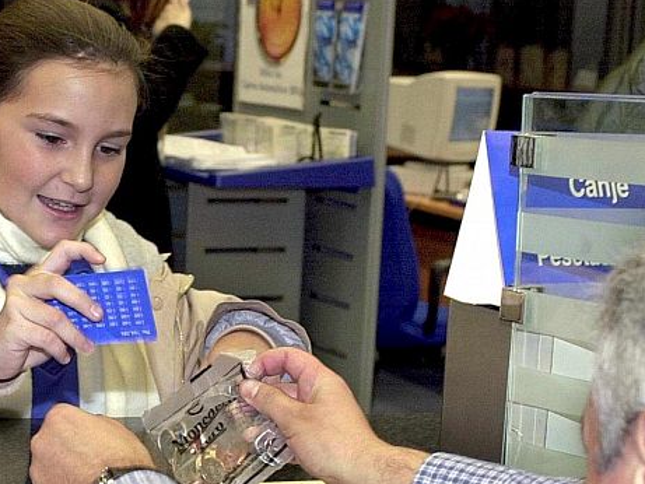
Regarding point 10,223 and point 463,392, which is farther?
point 10,223

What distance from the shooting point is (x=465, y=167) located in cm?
597

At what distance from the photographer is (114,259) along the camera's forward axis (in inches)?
83.1

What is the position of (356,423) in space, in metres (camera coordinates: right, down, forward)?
(0.03, 0.17, 1.41)

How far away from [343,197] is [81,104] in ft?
9.82

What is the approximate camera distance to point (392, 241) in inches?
190

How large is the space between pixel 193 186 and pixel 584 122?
11.2 feet

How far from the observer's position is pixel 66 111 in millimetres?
1948

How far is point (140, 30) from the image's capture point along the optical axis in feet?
12.4

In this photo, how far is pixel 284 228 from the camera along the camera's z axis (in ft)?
16.2

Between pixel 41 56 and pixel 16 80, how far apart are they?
5 centimetres

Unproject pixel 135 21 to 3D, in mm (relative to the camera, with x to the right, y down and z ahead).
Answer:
(-470, -553, 3914)

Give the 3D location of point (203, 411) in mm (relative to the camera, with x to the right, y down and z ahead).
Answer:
(-107, 153, 1395)

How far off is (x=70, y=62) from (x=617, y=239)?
0.85 meters

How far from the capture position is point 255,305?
195 centimetres

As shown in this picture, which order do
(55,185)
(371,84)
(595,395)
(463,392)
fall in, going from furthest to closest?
(371,84), (55,185), (463,392), (595,395)

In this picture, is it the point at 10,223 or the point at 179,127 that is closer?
the point at 10,223

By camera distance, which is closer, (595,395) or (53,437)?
(595,395)

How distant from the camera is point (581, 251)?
144 centimetres

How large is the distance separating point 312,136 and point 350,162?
0.24 metres

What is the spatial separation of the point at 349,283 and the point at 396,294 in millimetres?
157

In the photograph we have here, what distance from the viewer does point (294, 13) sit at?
5.13 m

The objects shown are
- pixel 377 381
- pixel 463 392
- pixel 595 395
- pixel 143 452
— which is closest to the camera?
pixel 595 395
